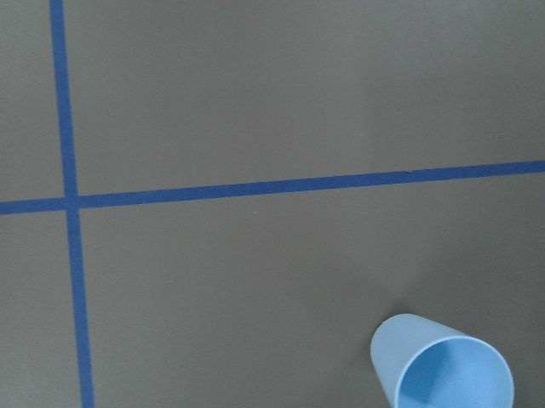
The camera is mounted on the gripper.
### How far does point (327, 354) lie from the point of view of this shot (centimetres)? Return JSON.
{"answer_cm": 32.5}

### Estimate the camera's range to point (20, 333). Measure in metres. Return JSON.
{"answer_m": 0.306}

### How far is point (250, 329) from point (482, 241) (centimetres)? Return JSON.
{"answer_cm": 20.6}

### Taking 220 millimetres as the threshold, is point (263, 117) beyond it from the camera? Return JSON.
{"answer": true}

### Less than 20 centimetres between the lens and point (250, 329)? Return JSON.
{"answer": false}

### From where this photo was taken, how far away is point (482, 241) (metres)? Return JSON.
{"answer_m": 0.332}

